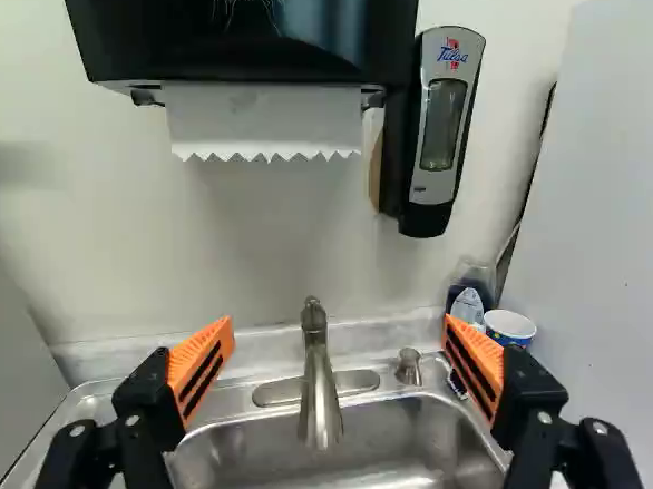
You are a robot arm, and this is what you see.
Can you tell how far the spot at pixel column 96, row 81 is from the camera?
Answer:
240 millimetres
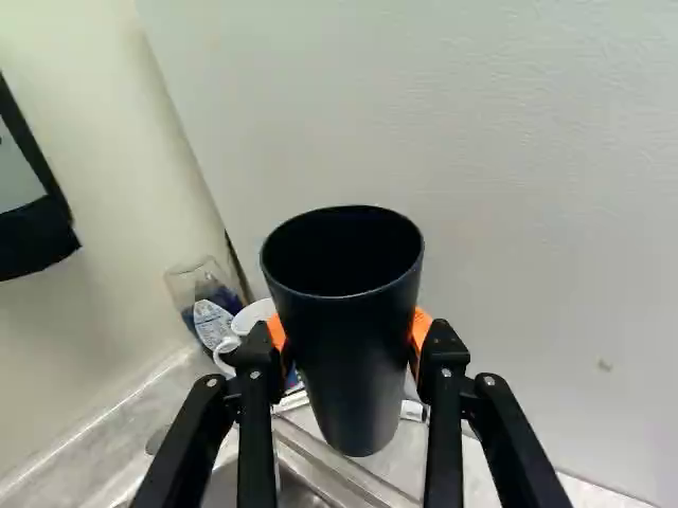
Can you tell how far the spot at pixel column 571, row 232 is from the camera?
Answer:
173 millimetres
